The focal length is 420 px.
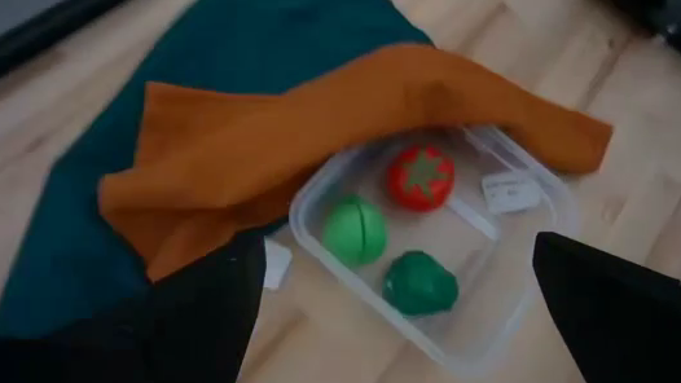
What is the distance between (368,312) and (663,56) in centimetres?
46.9

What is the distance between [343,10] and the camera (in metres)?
0.42

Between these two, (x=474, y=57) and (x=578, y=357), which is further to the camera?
(x=474, y=57)

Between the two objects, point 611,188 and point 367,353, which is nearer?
point 367,353

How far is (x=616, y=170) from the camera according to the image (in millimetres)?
413

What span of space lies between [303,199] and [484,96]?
0.16m

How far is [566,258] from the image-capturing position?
0.09 m

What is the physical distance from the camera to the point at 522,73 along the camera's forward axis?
43.6cm

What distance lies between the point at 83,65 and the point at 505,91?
36.4 centimetres

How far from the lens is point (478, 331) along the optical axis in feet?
1.12

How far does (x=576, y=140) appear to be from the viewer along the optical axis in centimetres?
38.2

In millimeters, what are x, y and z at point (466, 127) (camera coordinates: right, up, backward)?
(112, 57, -365)

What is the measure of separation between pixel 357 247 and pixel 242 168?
10.2cm

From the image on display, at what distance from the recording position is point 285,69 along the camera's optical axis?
39.2cm

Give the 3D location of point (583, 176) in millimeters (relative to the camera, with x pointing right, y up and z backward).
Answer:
(243, 15, -405)

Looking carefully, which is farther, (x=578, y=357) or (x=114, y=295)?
(x=114, y=295)

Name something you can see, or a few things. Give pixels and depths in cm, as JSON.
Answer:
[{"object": "red tomato", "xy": [420, 177], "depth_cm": 32.4}]

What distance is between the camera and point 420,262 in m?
0.31
